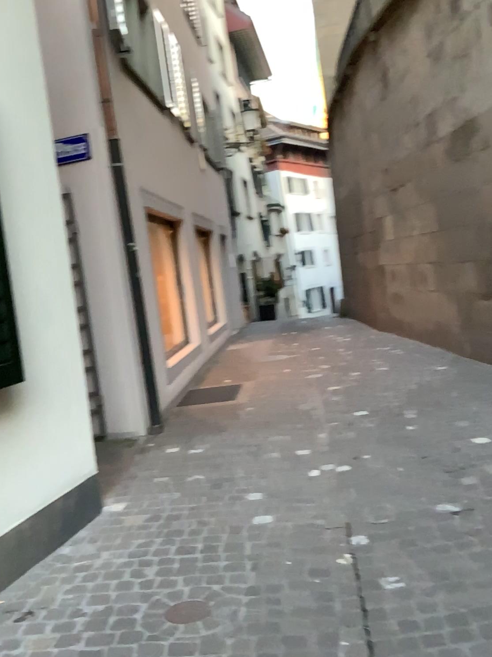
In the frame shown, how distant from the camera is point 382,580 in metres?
2.96

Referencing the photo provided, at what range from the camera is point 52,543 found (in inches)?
143

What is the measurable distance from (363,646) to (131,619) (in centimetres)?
91

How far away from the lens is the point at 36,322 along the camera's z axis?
370 cm

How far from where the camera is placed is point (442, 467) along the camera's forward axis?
4.13 meters

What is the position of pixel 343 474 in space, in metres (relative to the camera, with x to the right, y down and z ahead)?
(0.59, 0.88, 4.31)

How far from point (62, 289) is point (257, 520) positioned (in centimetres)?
167

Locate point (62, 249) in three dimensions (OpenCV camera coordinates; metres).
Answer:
(-1.05, -0.45, 4.05)

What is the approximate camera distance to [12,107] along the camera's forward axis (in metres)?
3.65

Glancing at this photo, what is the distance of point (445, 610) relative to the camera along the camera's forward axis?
2.67 m

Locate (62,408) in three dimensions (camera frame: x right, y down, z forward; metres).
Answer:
(-1.00, 0.43, 3.89)

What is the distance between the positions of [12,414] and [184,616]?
128cm

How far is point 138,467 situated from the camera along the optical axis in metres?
4.85

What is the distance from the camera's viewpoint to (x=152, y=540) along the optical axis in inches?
142

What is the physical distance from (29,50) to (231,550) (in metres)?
2.85

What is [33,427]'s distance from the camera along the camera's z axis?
141 inches
